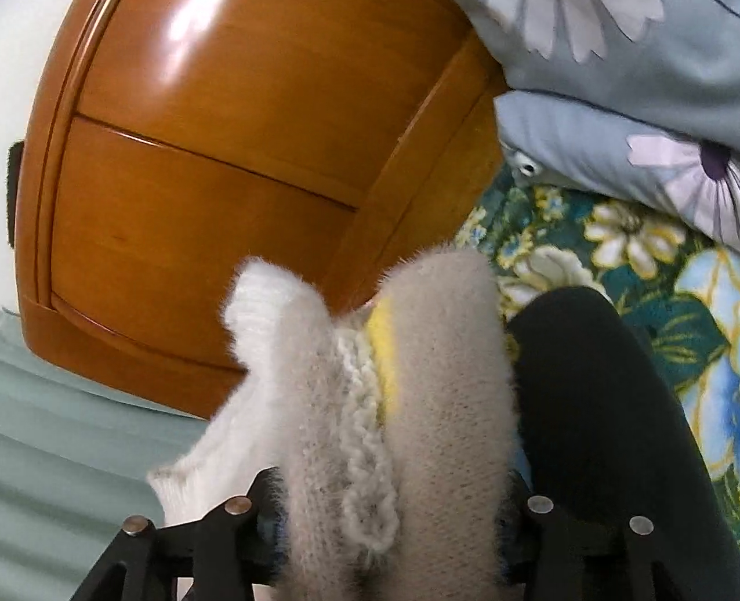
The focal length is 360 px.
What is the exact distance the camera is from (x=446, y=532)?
0.08 metres

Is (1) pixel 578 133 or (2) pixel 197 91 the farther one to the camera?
(2) pixel 197 91

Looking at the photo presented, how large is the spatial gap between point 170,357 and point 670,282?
586 mm

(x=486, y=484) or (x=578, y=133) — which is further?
(x=578, y=133)

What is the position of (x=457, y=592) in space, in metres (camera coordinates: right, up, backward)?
(0.022, -0.072, -0.065)

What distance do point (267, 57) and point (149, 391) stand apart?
1.747ft

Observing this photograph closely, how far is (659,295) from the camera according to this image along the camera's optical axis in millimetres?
194

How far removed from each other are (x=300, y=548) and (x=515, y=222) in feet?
1.18

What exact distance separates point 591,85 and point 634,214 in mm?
109

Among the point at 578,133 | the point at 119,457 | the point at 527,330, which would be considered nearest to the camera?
the point at 527,330

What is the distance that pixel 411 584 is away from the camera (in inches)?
2.72

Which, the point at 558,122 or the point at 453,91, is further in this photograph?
the point at 453,91

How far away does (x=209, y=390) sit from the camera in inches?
20.95

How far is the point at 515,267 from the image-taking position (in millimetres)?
336

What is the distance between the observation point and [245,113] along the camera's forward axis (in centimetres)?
32.1

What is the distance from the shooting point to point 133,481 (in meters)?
0.79

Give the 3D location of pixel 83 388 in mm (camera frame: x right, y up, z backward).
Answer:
(-635, -168, -582)

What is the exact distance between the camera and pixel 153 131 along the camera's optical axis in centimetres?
30.5

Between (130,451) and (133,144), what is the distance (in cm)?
81.1

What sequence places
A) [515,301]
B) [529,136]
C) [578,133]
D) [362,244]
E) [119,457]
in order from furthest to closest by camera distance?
1. [119,457]
2. [362,244]
3. [515,301]
4. [529,136]
5. [578,133]

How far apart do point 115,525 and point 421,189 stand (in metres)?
1.23

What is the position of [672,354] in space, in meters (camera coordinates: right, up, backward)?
(0.202, -0.029, -0.174)

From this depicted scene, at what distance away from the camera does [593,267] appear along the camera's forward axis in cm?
25.2
